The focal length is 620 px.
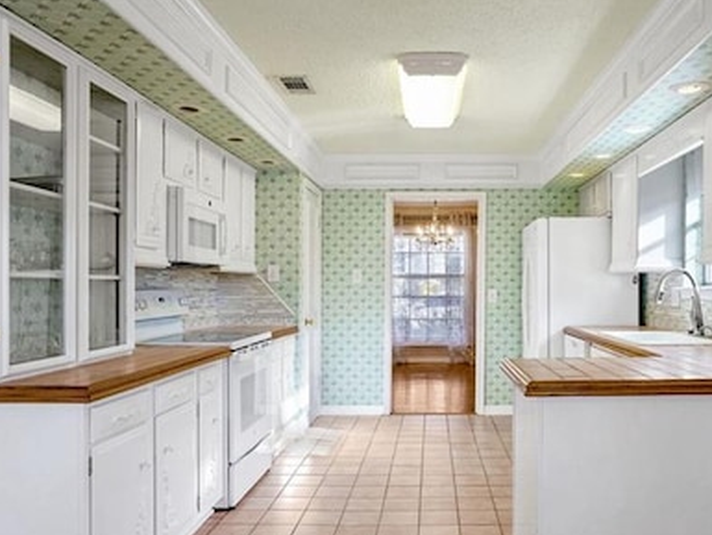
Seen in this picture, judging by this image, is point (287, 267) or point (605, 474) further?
point (287, 267)

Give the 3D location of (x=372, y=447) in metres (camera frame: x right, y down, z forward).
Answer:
(0.14, 1.33, 4.65)

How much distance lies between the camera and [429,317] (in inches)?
380

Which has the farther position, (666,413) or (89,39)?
(89,39)

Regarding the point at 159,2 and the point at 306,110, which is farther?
the point at 306,110

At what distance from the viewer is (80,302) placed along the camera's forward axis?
2583 millimetres

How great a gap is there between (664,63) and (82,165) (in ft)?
7.89

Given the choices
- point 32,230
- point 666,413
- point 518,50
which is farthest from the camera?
point 518,50

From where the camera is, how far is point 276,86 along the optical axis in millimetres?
3841

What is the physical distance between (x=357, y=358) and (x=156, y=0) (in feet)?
13.1

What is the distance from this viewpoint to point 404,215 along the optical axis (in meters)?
9.66

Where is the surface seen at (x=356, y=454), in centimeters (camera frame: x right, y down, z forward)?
(1, 132, 446)

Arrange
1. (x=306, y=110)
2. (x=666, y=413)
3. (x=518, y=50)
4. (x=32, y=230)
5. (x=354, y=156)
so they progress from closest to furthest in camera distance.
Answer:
(x=666, y=413) < (x=32, y=230) < (x=518, y=50) < (x=306, y=110) < (x=354, y=156)

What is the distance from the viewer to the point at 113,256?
2.96 metres

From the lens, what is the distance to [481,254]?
582 cm

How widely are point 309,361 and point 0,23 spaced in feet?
12.1

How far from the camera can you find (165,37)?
252cm

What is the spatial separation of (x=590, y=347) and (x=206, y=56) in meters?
2.77

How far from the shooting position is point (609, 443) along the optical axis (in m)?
2.03

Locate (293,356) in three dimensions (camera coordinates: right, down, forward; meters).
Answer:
(-0.47, 0.68, 4.93)

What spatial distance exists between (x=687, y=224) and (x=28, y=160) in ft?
11.7

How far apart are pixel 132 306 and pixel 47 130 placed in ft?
3.04

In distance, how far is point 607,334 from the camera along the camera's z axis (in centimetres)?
373
